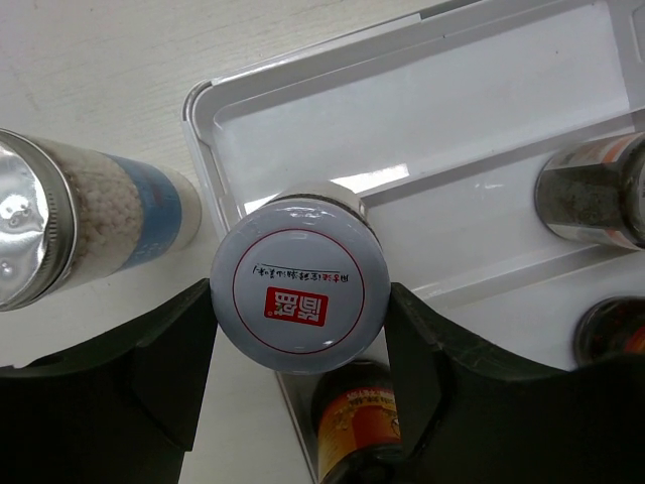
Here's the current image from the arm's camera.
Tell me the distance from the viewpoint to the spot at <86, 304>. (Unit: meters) 0.271m, roughly.
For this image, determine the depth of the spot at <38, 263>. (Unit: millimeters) Around 117mm.
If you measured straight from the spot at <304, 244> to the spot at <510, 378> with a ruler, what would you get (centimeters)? I'd say 7.8cm.
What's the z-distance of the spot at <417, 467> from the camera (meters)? That's 0.098m.
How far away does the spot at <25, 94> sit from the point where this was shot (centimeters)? Looks like 25.6cm.
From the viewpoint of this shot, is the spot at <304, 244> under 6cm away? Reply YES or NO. NO
